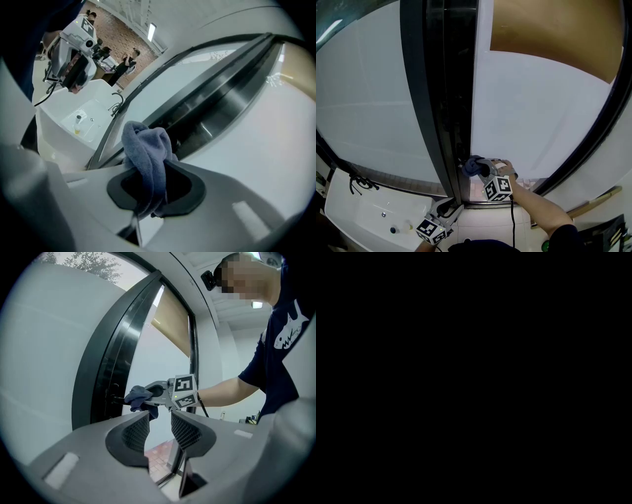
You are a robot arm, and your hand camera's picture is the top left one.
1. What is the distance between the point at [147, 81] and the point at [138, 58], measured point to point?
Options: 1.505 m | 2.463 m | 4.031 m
2.463 m
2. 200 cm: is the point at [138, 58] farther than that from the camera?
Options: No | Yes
Yes
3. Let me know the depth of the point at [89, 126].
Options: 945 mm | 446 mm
945 mm
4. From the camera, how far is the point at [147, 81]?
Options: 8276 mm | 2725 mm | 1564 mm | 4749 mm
1564 mm
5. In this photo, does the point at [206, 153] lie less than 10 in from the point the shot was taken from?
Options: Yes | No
Yes
